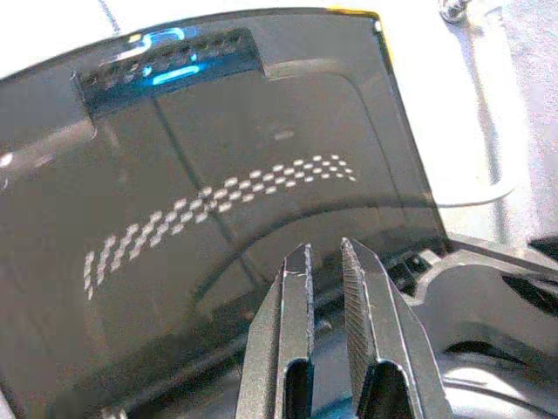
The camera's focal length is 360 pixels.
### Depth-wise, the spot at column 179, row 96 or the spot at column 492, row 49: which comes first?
Closer: the spot at column 179, row 96

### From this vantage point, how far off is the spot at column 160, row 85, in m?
Somewhere near 0.287m.

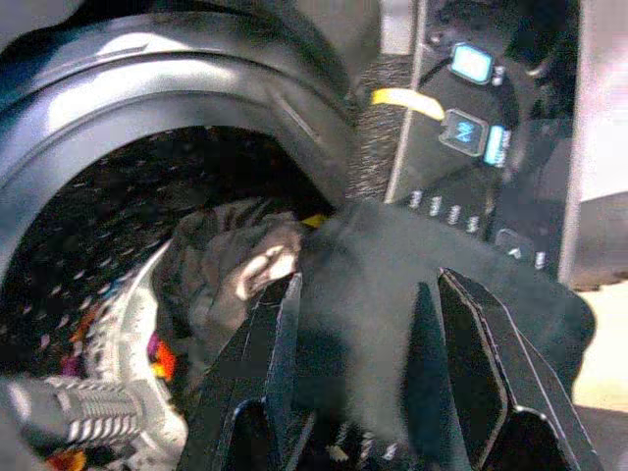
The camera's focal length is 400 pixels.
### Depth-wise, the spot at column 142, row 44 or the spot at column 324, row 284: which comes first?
Closer: the spot at column 324, row 284

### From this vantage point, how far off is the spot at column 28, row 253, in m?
Somewhere near 0.344m.

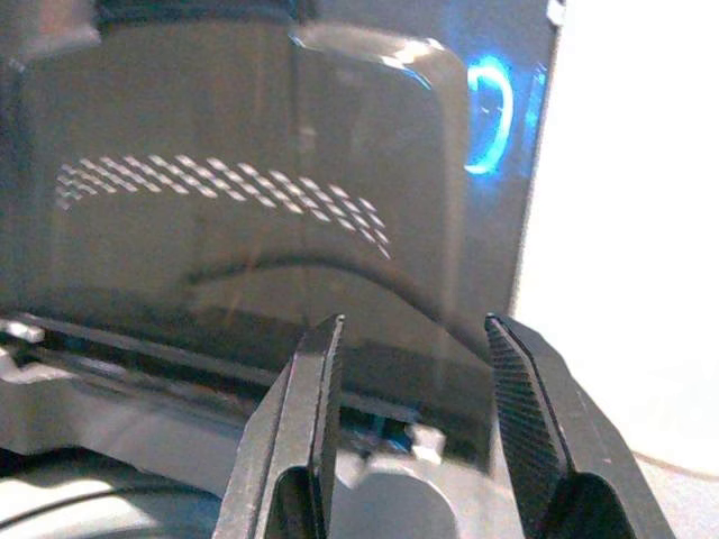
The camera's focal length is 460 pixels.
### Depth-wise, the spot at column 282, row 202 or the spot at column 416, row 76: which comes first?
Closer: the spot at column 416, row 76

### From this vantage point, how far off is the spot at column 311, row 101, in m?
Somewhere near 0.251m.

